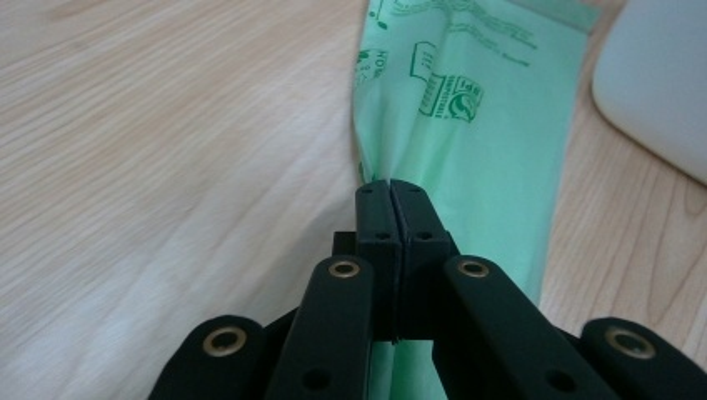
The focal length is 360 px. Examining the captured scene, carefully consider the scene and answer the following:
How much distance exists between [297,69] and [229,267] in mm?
78

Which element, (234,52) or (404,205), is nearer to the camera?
(404,205)

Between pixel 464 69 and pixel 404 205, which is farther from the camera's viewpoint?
pixel 464 69

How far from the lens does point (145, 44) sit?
0.433ft

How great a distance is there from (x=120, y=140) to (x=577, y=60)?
0.18 metres

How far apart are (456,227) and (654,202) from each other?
0.09m

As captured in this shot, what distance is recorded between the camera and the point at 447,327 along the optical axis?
0.07 meters

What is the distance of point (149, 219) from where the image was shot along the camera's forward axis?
106mm

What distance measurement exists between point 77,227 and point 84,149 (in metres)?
0.03

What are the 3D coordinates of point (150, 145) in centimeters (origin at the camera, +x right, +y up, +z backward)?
(-6.5, 1.8, -11.6)

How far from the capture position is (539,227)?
123 mm

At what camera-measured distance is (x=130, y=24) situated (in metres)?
0.14

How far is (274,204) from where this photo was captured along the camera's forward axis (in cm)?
11.4

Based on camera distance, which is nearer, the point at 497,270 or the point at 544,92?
the point at 497,270

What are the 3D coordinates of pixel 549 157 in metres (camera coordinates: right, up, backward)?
(0.074, 0.016, -0.136)

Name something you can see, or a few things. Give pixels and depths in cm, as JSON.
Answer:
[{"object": "white bin", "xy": [659, 85], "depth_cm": 13.5}, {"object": "green printed bag", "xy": [467, 140], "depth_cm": 11.9}]

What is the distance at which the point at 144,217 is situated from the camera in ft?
0.35

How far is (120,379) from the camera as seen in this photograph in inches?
3.51
